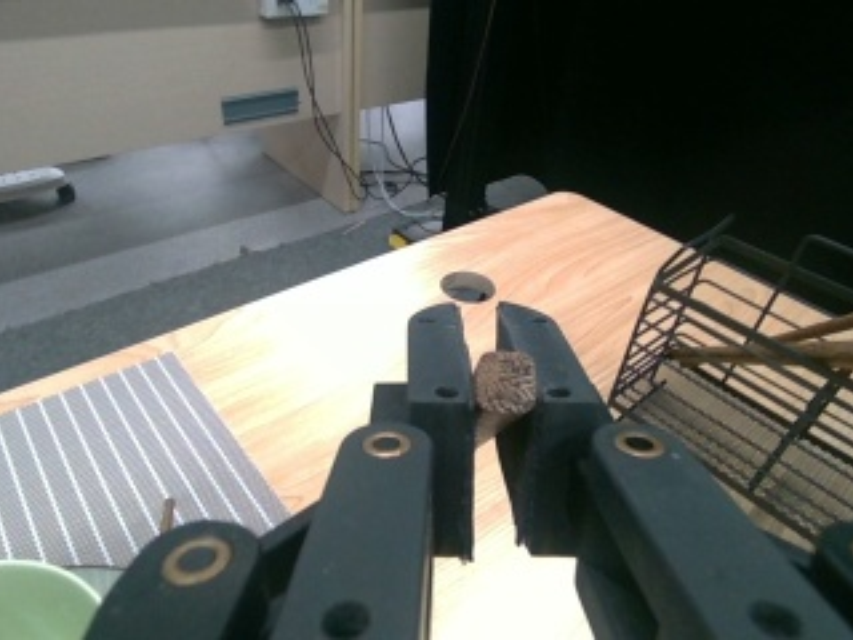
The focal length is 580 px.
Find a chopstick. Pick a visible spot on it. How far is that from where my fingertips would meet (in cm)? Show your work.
Where the fingertips would meet: pixel (466, 358), depth ≈ 11.4 cm
Chopstick: pixel (505, 382), depth ≈ 8.4 cm
Forward = object depth − fingertip depth = 8.4 − 11.4 = -3.0 cm
Right of the fingertips ≈ 0.3 cm
Down from the fingertips ≈ 0.2 cm
Distance = √(forward² + right² + down²) = √((-3.0)² + 0.3² + 0.2²) = 3.0 cm
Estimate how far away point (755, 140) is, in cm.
120.3
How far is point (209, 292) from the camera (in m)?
1.476
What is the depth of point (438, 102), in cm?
150.7
